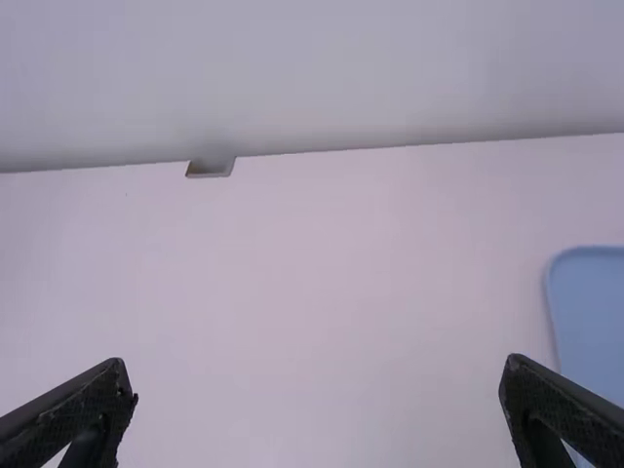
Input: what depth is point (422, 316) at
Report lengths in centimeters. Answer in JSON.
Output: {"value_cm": 33.2}
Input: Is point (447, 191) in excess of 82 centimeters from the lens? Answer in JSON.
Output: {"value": false}
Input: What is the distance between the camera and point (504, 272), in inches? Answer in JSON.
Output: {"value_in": 13.3}
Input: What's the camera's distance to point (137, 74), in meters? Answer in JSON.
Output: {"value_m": 0.433}
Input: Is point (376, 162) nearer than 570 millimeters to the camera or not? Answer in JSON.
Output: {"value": true}
